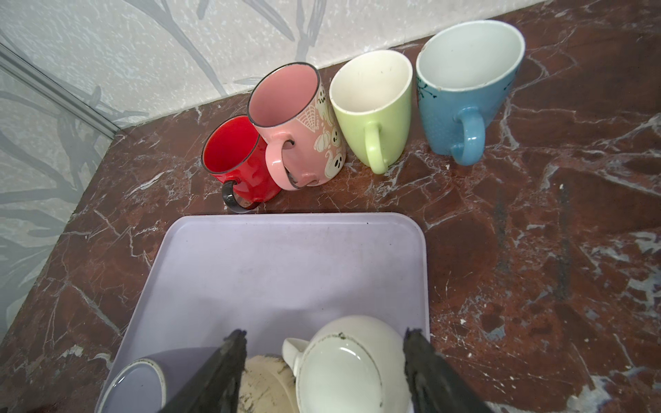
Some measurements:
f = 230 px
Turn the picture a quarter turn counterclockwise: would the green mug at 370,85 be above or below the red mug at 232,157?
Above.
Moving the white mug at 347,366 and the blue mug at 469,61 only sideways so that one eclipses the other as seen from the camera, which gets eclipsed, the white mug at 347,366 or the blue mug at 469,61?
The blue mug.
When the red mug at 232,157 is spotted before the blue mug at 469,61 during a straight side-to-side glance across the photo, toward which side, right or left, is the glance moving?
Right.
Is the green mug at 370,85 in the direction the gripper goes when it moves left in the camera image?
No.
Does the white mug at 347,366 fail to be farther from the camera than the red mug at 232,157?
Yes.
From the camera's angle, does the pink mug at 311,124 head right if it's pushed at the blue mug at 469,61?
Yes.
